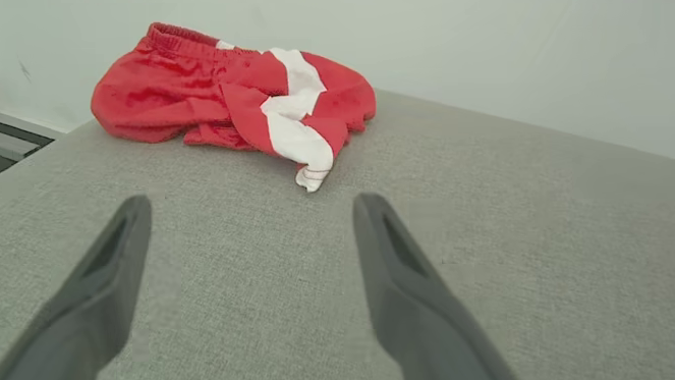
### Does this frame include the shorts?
yes

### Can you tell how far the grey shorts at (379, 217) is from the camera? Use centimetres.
I don't see any grey shorts in this image.

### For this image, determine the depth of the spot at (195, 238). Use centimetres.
28.6 centimeters or so.

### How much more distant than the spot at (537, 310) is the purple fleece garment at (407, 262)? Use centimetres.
I don't see any purple fleece garment in this image.

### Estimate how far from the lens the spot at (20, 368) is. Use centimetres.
That's 6.0 centimeters.

